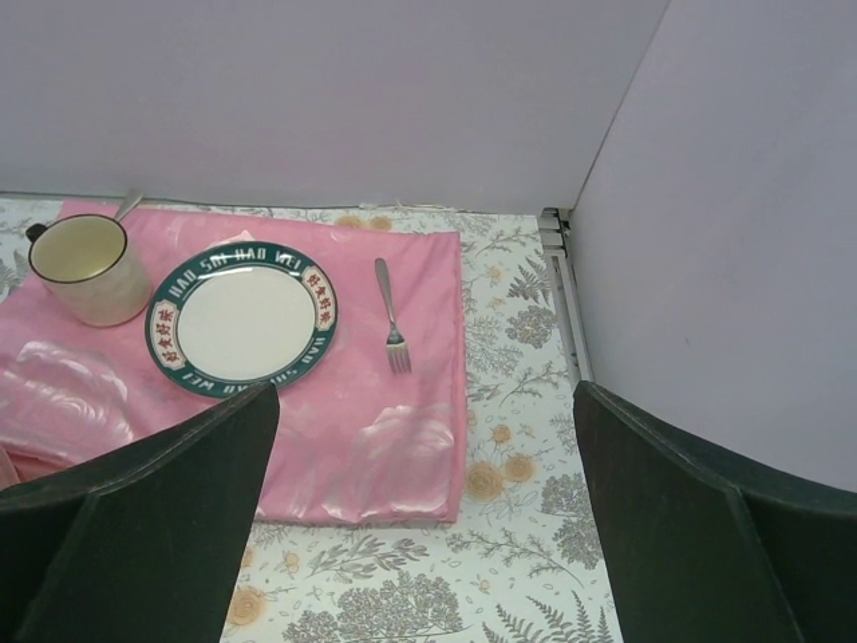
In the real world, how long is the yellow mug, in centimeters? 11.6
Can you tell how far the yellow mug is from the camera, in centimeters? 51.1
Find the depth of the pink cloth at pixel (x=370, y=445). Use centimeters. 52.2
